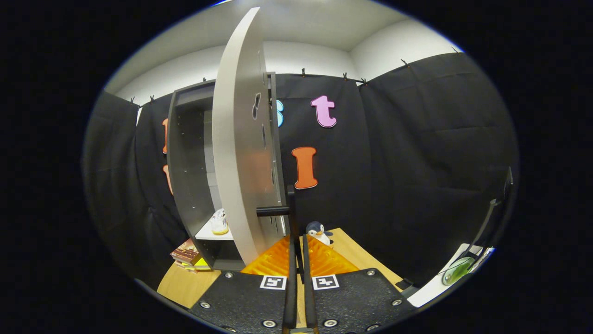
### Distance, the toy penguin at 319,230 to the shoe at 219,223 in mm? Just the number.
472

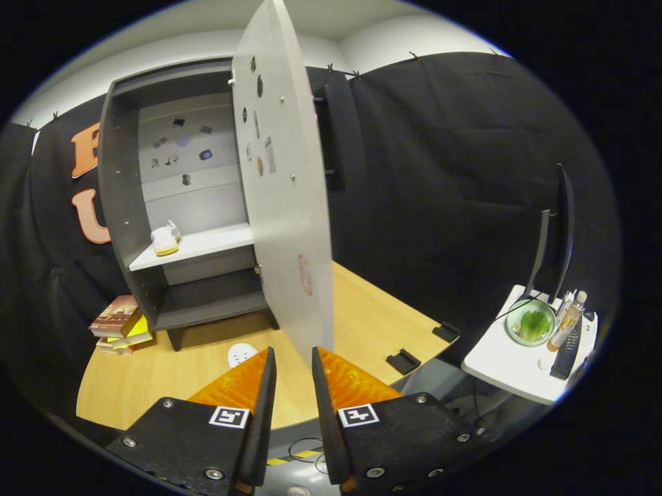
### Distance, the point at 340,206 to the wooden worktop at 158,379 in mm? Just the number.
1108

